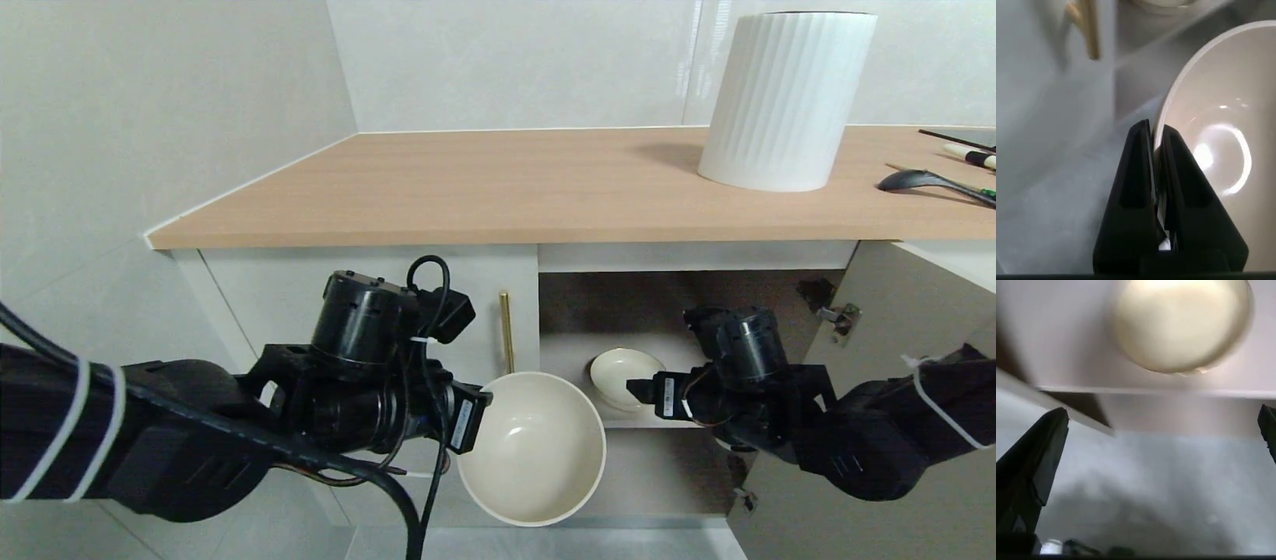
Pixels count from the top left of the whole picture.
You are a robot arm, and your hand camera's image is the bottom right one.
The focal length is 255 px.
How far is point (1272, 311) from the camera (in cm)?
26.5
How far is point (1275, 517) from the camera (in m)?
0.553
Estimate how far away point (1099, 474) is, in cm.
65.8
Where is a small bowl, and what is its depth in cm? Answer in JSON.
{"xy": [1182, 323], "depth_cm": 27.9}
